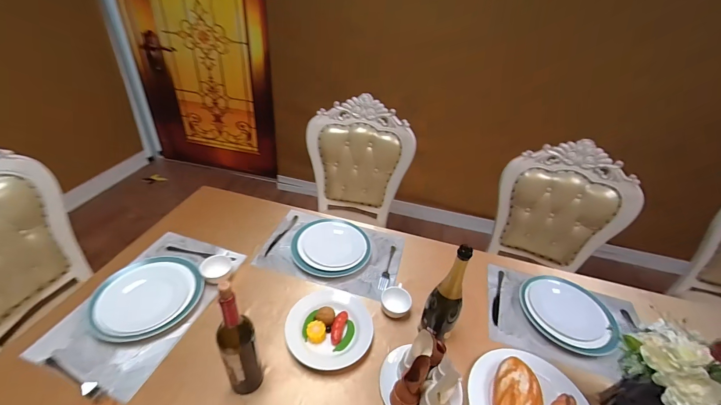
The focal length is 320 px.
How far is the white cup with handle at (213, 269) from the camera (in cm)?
94.0
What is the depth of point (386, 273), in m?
1.03
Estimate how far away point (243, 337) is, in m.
0.60
